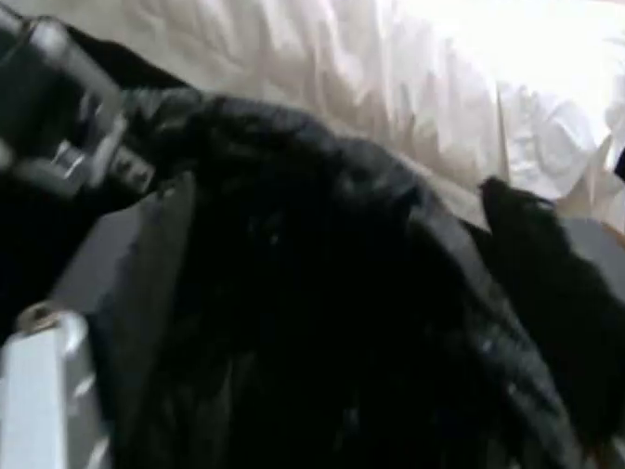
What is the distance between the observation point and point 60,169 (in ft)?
0.571

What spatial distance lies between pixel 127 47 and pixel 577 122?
698 mm

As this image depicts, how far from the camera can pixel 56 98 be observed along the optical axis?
0.156 metres

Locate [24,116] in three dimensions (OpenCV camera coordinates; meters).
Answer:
(-0.097, -0.030, 0.148)

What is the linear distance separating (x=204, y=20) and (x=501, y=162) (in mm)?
530

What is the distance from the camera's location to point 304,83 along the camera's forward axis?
1.879 ft

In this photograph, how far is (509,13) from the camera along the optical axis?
1.353m

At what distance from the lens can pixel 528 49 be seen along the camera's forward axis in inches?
43.85

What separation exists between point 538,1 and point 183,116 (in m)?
1.428

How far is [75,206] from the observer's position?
0.194 m

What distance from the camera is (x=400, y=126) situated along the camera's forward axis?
2.193ft

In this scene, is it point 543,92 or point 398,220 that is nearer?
point 398,220

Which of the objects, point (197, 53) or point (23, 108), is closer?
point (23, 108)

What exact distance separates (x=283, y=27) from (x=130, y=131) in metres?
0.353

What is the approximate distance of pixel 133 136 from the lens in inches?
8.55

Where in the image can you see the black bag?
(305, 349)

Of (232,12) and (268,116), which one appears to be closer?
(268,116)

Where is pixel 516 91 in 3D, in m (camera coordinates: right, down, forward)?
(0.345, -0.182, 0.756)
